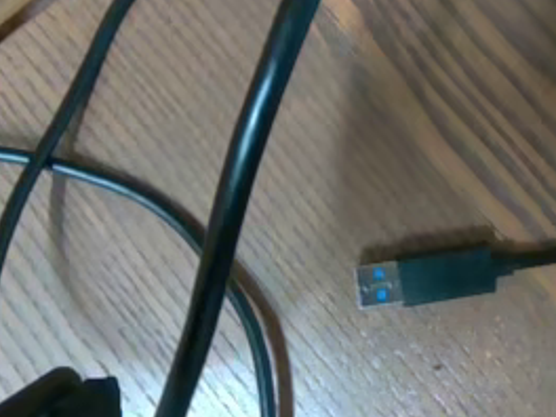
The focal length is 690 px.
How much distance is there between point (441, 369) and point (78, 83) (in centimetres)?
14.0

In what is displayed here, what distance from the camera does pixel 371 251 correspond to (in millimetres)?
204

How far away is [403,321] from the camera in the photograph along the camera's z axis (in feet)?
0.662

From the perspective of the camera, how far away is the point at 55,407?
89 mm

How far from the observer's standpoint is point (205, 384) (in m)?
0.207

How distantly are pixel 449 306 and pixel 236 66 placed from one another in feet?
0.320

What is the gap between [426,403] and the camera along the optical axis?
199 millimetres

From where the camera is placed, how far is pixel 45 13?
0.222 meters

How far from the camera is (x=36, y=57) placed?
0.728 feet

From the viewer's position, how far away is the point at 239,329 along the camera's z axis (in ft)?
0.680

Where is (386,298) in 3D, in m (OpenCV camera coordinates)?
(0.032, 0.026, 0.201)

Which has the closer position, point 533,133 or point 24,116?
point 533,133

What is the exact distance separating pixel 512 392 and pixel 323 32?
0.122 metres

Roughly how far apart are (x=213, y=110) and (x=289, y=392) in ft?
0.288

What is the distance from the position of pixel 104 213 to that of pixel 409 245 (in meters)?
0.093

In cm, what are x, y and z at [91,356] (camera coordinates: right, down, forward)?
(-5.5, 4.4, 21.3)

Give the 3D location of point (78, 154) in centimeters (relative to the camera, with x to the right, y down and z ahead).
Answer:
(-6.1, -1.7, 21.8)

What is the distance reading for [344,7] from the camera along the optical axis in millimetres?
210
